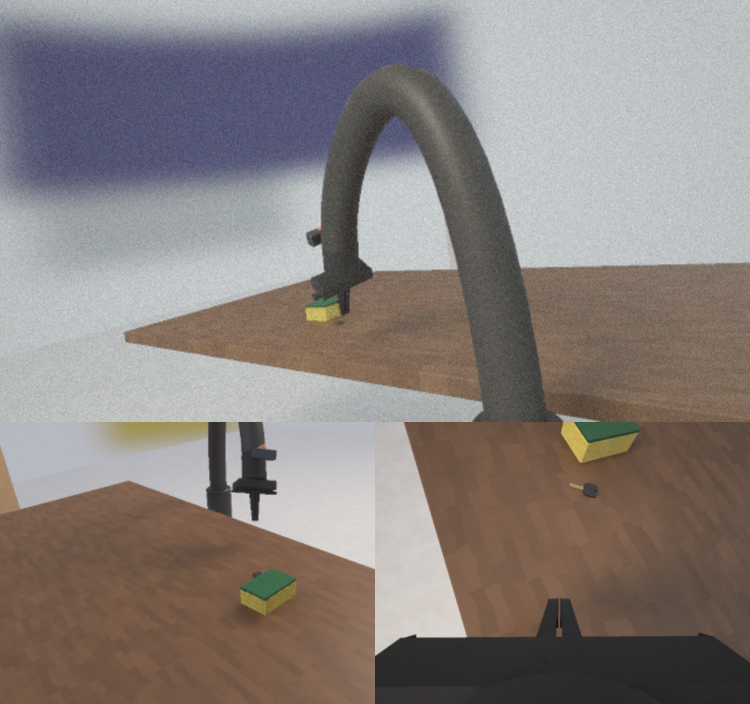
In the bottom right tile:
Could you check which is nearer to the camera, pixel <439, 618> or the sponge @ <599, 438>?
The sponge @ <599, 438>
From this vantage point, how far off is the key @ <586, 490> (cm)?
25.8 centimetres
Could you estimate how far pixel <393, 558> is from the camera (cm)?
76.4 centimetres
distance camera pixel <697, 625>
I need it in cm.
23.2 centimetres
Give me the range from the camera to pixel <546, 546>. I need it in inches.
8.7 inches
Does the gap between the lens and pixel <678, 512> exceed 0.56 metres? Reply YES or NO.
NO
